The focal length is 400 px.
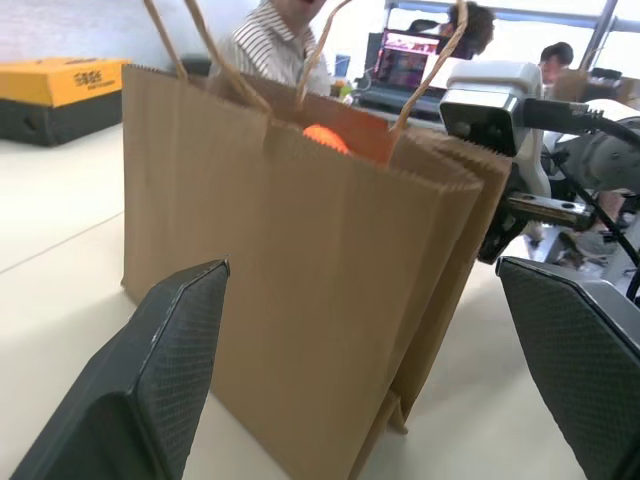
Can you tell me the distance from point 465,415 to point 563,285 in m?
0.200

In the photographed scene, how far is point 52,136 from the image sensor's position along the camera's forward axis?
0.556m

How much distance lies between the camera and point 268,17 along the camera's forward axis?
87.4 cm

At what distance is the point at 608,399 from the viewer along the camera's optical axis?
0.208 ft

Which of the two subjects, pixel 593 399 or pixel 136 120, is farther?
pixel 136 120

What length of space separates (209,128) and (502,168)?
0.123 metres

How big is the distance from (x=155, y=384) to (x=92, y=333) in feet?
0.770

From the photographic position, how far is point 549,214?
23.3cm

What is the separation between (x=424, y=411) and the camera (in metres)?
0.242

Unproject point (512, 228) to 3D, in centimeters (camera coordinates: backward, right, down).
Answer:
(-26.6, 13.3, -1.1)

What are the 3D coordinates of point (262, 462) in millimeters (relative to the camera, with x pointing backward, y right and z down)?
(-197, -27, 109)

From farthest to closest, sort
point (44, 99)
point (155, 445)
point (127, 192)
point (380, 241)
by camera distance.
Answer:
point (44, 99) → point (127, 192) → point (380, 241) → point (155, 445)

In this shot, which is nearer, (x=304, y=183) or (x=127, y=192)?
(x=304, y=183)

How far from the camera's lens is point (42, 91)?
53.4 centimetres

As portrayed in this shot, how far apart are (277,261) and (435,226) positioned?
7.0 cm

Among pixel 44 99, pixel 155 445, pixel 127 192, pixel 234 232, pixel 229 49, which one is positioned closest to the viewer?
pixel 155 445

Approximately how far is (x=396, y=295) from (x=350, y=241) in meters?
0.024

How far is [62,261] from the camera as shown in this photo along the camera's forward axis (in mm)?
326

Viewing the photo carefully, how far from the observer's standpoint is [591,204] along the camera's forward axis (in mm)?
266

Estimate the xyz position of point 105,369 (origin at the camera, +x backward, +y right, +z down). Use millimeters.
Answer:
(-59, -31, 19)

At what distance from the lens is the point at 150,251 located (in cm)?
24.9

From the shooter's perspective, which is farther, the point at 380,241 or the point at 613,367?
the point at 380,241
